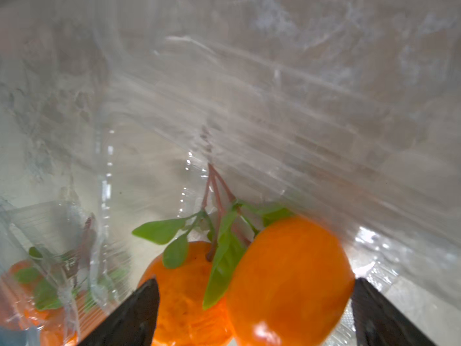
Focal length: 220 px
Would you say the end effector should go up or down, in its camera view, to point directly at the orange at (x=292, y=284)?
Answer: up
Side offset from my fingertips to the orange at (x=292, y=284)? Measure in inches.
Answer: right by 0.6 inches
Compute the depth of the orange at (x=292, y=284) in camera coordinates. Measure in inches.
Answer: ~3.5 inches
